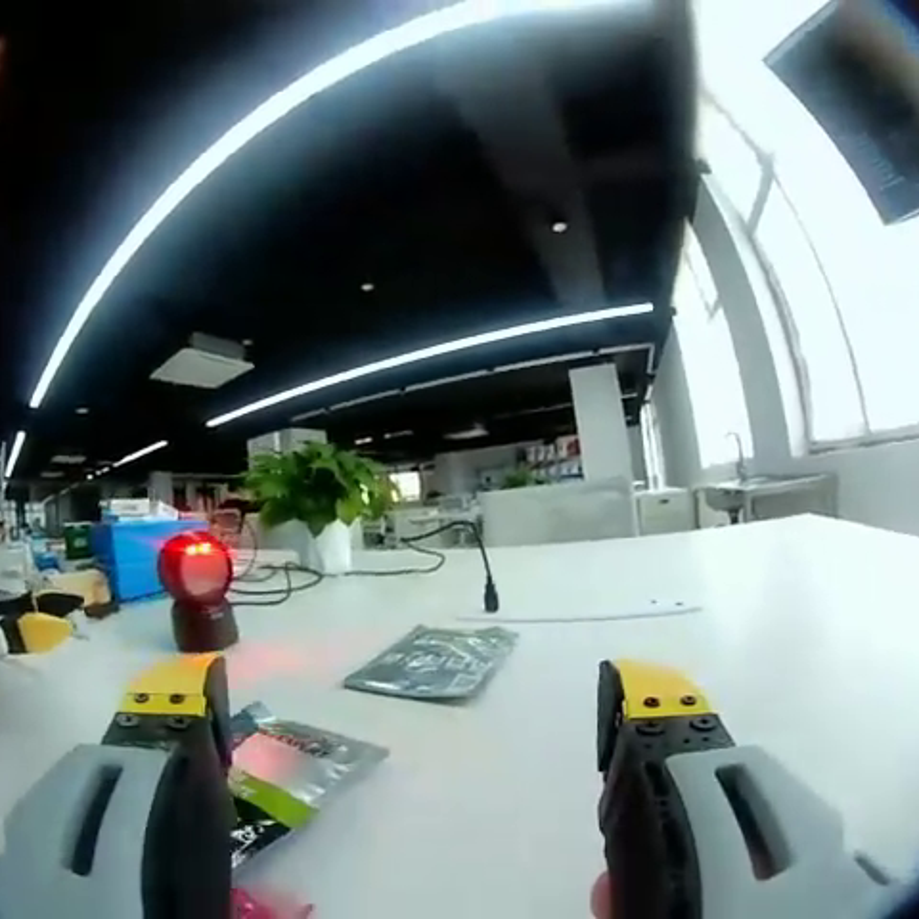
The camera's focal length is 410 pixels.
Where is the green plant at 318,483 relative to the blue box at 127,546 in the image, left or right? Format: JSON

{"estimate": "right"}

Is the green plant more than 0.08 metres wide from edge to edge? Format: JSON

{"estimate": true}

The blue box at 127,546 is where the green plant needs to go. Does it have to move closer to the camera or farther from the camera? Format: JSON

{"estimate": "closer"}

